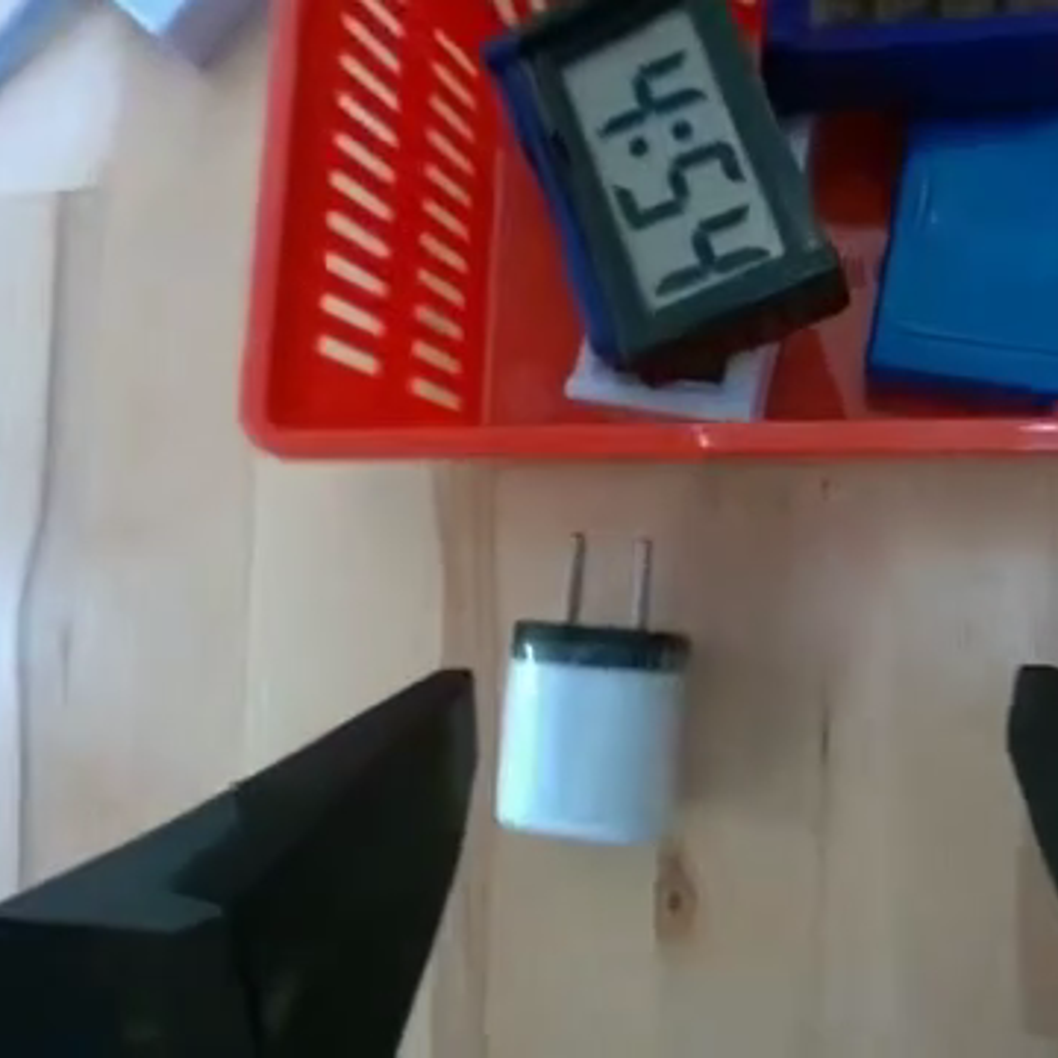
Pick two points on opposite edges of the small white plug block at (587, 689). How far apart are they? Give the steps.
Actual size ≈ 2.9 cm
Edges: (505, 680), (680, 701)
Size in pixels = √((680 − 505)² + (701 − 680)²) = 176 px
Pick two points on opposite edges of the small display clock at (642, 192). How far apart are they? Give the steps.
Actual size ≈ 3.7 cm
Edges: (560, 223), (786, 141)
Size in pixels = √((786 − 560)² + (223 − 141)²) = 240 px
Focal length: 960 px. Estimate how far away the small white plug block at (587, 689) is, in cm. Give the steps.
Distance from the camera = focal length × actual size ÷ size in pixels = 960 × 2.9 ÷ 176 = 15.8 cm
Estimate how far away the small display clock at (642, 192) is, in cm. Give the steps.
Distance from the camera = focal length × actual size ÷ size in pixels = 960 × 3.7 ÷ 240 = 14.8 cm
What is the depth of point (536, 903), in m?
0.18
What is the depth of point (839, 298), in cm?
14.0
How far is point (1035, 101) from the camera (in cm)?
15.9
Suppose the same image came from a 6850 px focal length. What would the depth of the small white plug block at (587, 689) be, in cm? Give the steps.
Distance from the camera = focal length × actual size ÷ size in pixels = 6850 × 2.9 ÷ 176 = 112.9 cm
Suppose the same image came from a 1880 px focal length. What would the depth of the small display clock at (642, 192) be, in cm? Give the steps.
Distance from the camera = focal length × actual size ÷ size in pixels = 1880 × 3.7 ÷ 240 = 29.0 cm
